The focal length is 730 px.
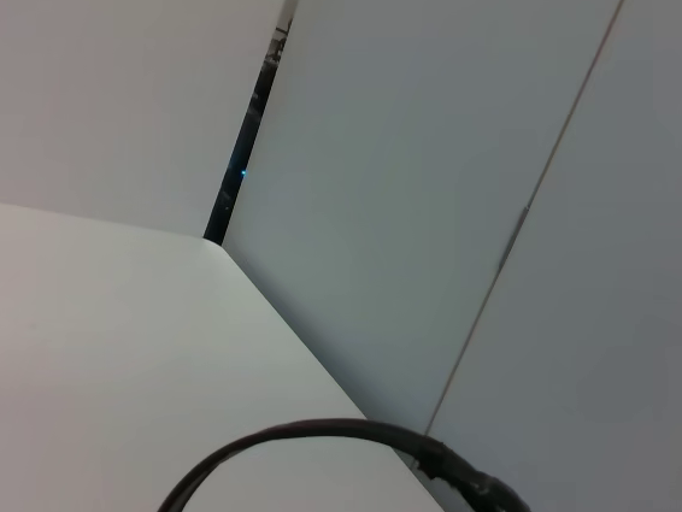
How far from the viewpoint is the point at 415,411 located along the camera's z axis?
55.1 cm

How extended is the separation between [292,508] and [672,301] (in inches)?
9.67

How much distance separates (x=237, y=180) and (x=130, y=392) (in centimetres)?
38.1

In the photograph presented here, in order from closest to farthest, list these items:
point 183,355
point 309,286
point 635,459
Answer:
point 635,459 < point 183,355 < point 309,286

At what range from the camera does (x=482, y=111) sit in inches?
20.73

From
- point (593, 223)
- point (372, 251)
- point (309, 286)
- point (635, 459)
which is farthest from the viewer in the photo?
point (309, 286)

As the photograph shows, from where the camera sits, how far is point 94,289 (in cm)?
60.3

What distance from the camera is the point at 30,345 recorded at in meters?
0.491

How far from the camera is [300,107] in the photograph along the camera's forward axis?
2.394 ft

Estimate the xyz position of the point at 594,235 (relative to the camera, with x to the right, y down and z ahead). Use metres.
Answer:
(0.154, -0.012, 0.441)

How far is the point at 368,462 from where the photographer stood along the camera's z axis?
512 millimetres

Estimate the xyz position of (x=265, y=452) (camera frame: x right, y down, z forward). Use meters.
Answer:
(-0.049, 0.127, 0.476)

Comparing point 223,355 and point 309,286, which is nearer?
point 223,355

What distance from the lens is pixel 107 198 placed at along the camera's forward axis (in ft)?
2.446

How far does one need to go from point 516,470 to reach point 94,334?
0.309m

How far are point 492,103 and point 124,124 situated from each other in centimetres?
37.6

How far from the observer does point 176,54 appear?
0.709 m

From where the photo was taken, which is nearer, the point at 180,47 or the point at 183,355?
the point at 183,355

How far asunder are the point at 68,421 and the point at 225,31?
0.430 m

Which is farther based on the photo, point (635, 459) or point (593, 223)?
point (593, 223)

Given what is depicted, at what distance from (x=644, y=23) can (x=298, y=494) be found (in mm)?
349

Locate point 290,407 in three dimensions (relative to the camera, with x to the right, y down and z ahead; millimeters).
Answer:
(-37, 112, 541)

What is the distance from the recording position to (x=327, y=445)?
512 millimetres
